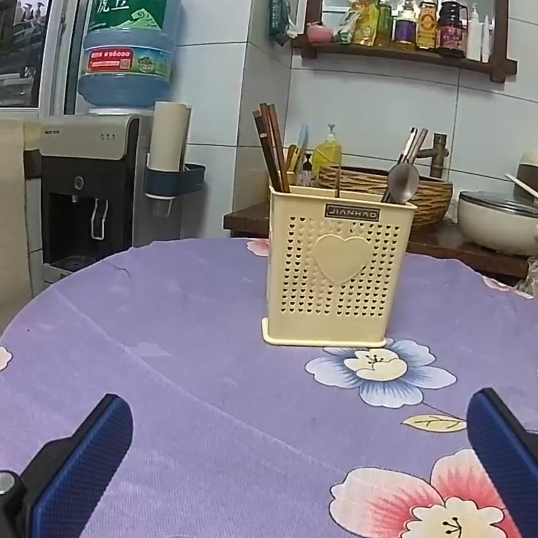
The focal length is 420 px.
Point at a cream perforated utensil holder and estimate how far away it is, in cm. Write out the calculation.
Pixel: (334, 250)
Edges: (268, 264), (399, 273)
Span in the image = sqrt((399 - 268)^2 + (273 - 264)^2) = 131 px
Actual span: about 13.4 cm
Distance from the camera = focal length * actual span / span in the image = 420 * 13.4 / 131 = 43.0 cm
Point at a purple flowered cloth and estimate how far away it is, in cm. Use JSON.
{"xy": [300, 526], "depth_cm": 21.1}
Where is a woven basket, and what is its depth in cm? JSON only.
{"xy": [431, 198], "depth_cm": 103.1}
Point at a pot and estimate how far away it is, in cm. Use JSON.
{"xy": [499, 223], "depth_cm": 91.9}
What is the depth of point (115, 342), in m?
0.387
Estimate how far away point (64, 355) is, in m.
0.344
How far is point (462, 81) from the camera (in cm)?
125.0
